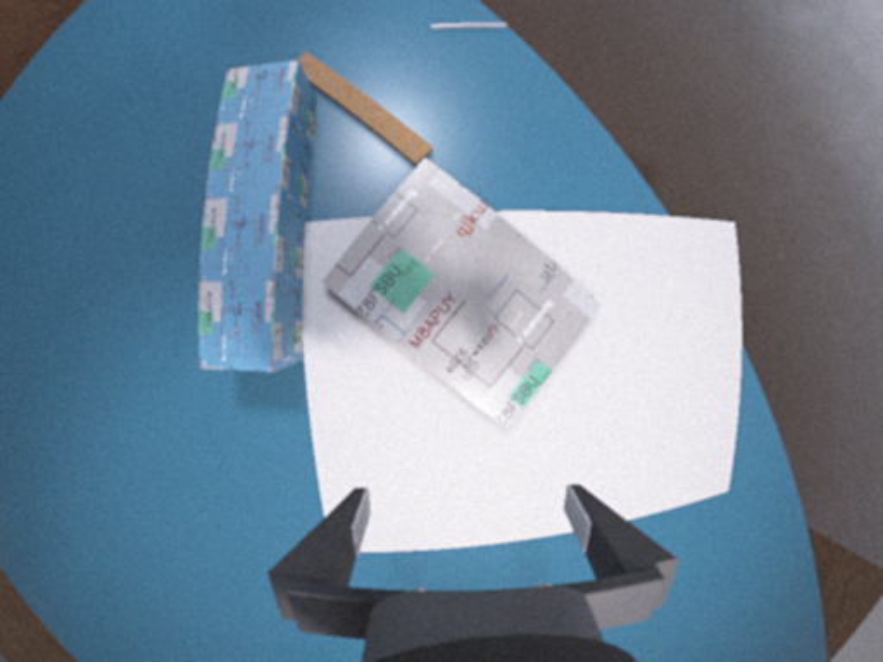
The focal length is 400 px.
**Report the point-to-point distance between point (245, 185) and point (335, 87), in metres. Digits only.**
0.13

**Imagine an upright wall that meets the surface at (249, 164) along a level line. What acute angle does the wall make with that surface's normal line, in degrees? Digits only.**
0

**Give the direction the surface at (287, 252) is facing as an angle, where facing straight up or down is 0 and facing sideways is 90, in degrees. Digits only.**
90

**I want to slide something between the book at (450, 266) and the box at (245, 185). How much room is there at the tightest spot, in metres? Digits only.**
0.02

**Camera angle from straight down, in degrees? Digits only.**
4

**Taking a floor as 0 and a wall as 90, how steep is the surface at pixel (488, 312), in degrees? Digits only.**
0

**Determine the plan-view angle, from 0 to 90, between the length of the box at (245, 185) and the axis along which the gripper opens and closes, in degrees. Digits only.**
89

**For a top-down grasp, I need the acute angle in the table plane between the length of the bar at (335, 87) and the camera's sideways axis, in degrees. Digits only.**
42

